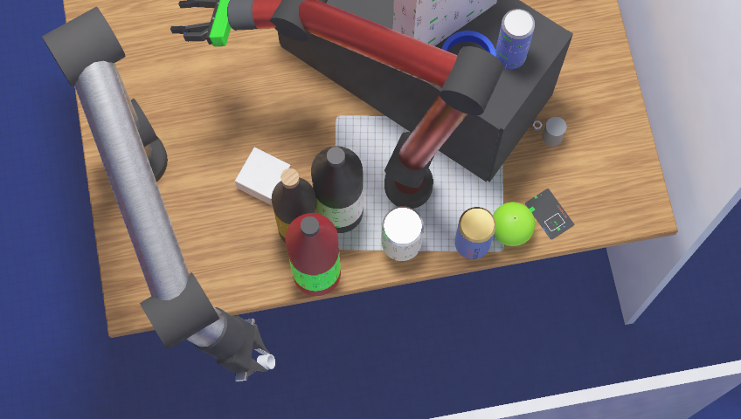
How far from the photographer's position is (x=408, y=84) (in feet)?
7.87

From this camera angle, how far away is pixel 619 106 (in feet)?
8.62

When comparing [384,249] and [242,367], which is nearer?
[242,367]

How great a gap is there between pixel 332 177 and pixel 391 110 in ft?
1.04

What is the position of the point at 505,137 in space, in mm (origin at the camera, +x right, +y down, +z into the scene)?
(233, -124, 2391)

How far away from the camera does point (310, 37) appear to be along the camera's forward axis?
2.51 metres

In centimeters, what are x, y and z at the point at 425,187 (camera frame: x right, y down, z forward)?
(10.0, -4.1, 254.2)

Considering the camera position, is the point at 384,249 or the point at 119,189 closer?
the point at 119,189

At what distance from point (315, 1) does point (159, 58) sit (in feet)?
1.84

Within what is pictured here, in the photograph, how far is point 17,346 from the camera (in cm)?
332.4

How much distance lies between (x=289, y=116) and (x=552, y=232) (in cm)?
54.0

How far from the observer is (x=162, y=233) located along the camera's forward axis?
203.1 cm

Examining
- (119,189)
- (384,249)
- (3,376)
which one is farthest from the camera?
(3,376)

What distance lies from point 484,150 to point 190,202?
55.9 cm

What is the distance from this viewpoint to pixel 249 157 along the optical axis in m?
2.55

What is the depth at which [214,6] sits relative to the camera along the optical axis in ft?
7.51

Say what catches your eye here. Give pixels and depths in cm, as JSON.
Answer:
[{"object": "can", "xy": [402, 233], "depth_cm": 243.9}]

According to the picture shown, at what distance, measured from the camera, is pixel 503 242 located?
2.50 meters
